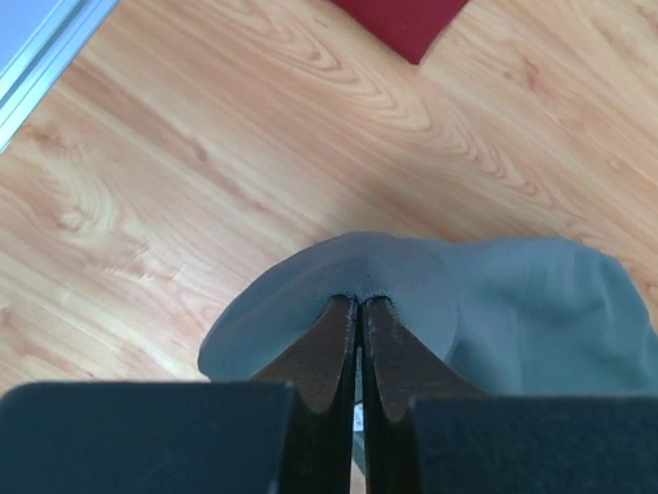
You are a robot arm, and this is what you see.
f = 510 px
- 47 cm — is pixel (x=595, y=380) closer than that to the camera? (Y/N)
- Y.
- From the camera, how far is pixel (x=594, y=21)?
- Roughly 40.6 cm.
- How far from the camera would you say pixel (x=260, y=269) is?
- Estimated at 38.2 cm.
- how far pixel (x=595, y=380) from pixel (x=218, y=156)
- Just about 32.6 cm.
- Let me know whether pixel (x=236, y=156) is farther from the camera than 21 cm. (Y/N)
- Y.
